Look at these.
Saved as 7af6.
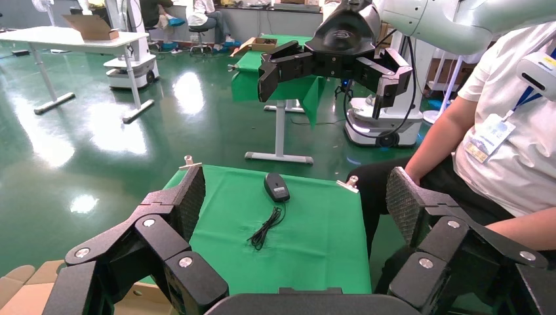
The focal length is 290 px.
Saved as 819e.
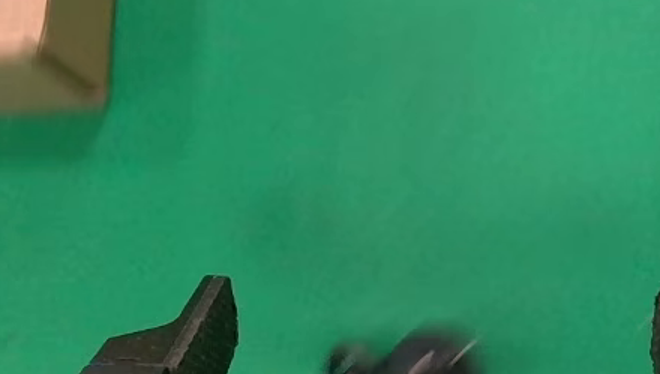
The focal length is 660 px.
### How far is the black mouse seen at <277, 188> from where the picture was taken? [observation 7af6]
~0.86 meters.

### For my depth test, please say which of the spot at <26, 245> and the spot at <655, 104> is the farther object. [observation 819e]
The spot at <26, 245>.

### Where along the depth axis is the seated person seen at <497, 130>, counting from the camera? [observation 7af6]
~0.67 meters.

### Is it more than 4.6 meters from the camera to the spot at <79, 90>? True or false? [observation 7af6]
False.

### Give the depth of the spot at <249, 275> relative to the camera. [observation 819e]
~0.30 meters.

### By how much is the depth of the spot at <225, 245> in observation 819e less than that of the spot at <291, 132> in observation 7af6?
2.65 meters.

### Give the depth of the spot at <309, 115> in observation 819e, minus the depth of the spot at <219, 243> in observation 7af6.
-0.40 meters.

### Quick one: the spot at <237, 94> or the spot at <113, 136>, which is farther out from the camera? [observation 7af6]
The spot at <113, 136>.

